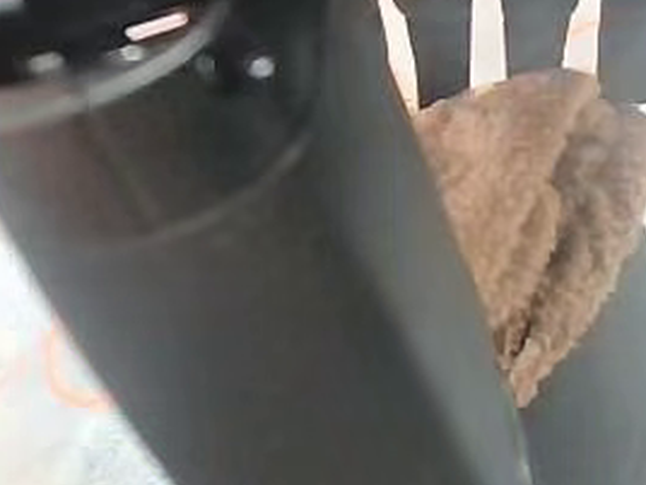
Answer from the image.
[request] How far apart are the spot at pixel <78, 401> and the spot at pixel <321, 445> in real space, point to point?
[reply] Going straight from the spot at pixel <78, 401> to the spot at pixel <321, 445> covers 279 millimeters.
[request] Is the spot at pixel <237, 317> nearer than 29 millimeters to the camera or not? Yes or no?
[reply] No.
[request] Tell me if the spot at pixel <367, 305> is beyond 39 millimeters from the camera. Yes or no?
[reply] Yes.
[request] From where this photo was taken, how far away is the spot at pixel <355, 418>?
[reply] The spot at pixel <355, 418> is at a depth of 65 millimeters.
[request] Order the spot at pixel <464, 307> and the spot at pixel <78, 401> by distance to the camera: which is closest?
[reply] The spot at pixel <464, 307> and the spot at pixel <78, 401> differ in depth, and the closer of them is the spot at pixel <464, 307>.
